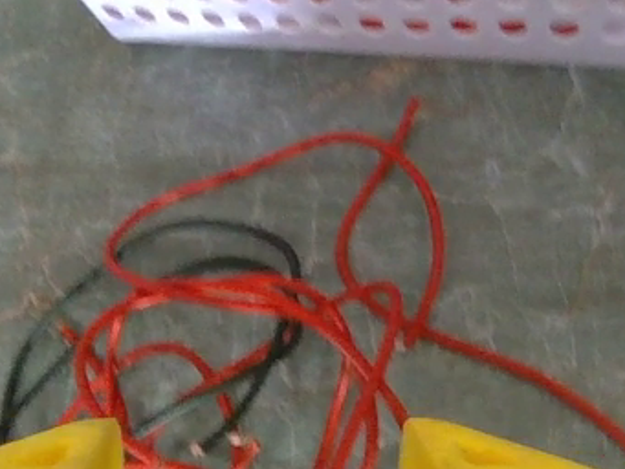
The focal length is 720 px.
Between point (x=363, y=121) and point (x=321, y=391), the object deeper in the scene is point (x=363, y=121).
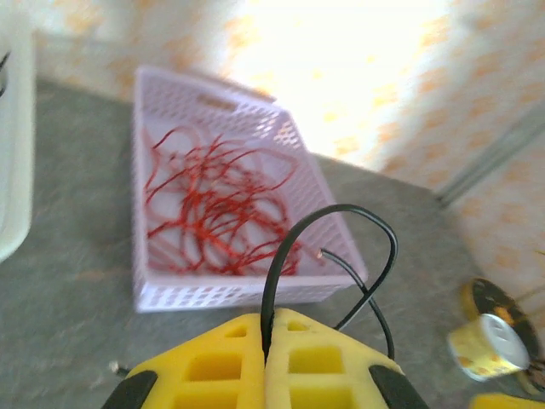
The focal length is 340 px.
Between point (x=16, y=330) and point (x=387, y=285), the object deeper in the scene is point (x=387, y=285).
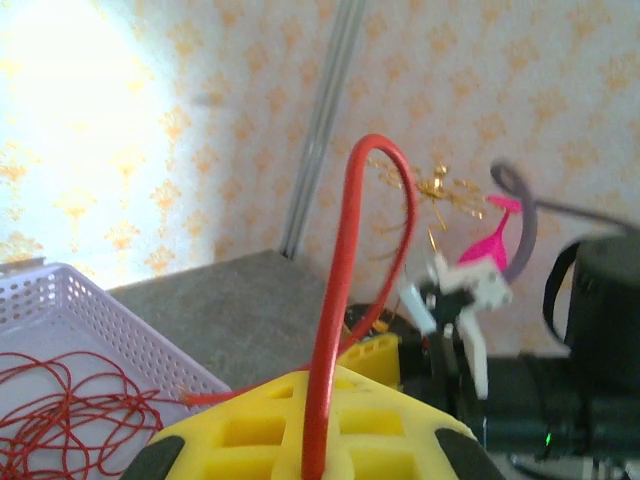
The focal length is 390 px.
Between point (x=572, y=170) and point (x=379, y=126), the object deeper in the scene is point (x=379, y=126).
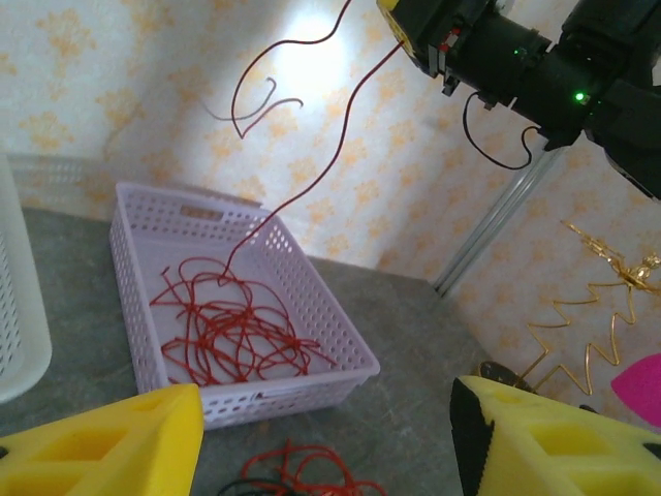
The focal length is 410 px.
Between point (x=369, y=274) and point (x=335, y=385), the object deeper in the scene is point (x=369, y=274).
